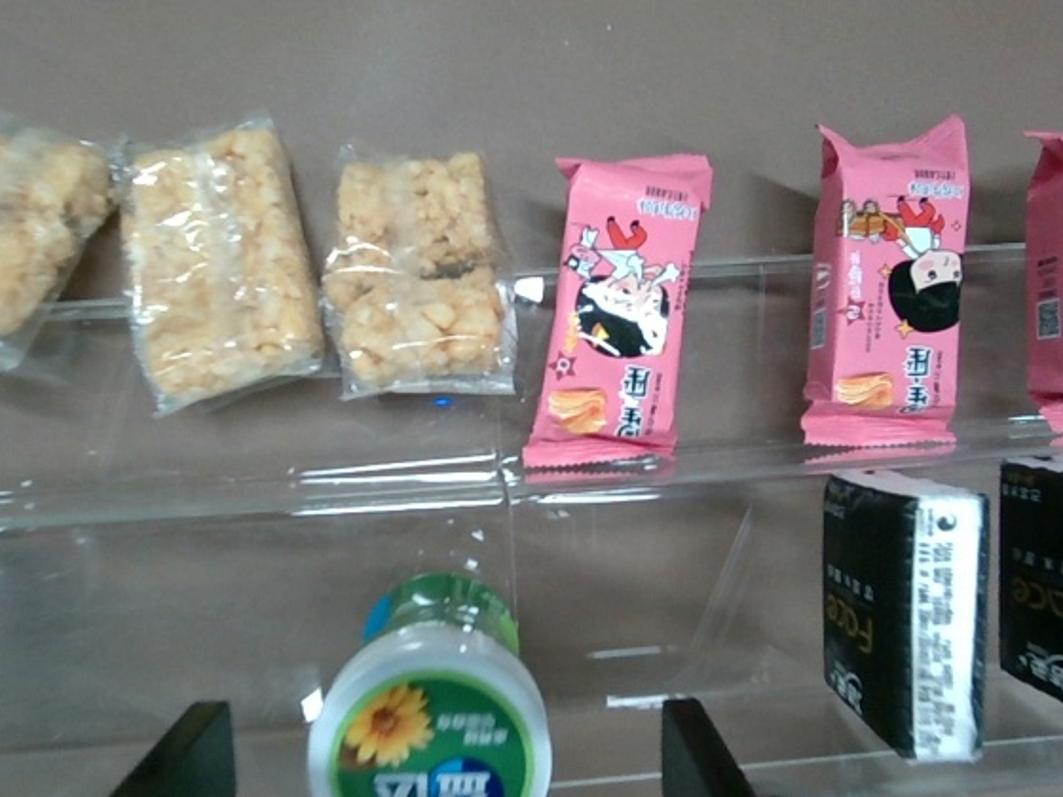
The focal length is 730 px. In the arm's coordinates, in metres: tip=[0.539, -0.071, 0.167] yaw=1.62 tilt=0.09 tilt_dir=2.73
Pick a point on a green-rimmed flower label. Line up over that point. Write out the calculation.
Green-rimmed flower label: pixel (431, 748)
Going straight down, the gripper lands at: (455, 696)
Error right in the image ≈ -0.006 m
Error up in the image ≈ -0.012 m
Image right, in the arm's axes = (cos(yaw), sin(yaw)) = (cos(1.62), sin(1.62)) = (-0.049, 0.999)
Image up, in the arm's axes = (-sin(yaw), cos(yaw)) = (-0.999, -0.049)
Move = error right × image right + error up × image up = -0.006 × (-0.049, 0.999) + (-0.012) × (-0.999, -0.049) = (0.012, -0.005) m
Target = tip + move = (0.539, -0.071) + (0.012, -0.005) = (0.551, -0.076) m
Distance to move = √(0.012² + (-0.005)²) = 0.013 m
Lined up to begin with (within 0.02 m)? 0.013 < 0.02, so yes
